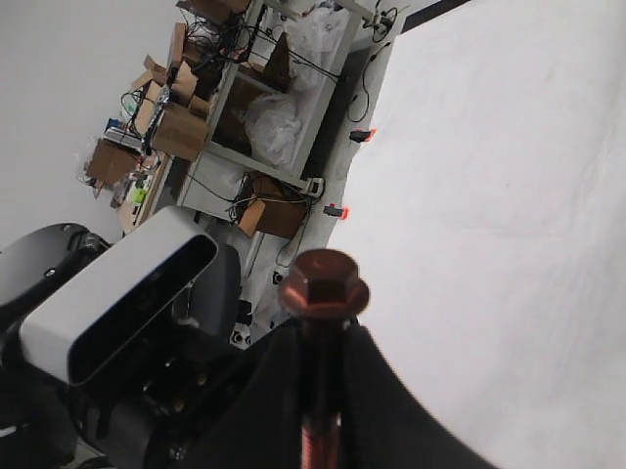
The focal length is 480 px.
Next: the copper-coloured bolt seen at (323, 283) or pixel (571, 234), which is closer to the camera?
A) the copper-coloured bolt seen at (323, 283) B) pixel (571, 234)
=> A) the copper-coloured bolt seen at (323, 283)
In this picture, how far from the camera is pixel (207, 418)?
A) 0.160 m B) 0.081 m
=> A) 0.160 m
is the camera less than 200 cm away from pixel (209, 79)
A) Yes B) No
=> B) No
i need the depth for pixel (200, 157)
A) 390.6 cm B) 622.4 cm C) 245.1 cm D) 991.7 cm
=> C) 245.1 cm
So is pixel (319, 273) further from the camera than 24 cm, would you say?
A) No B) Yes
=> A) No
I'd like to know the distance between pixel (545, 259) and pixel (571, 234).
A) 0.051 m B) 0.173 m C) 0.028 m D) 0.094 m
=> C) 0.028 m
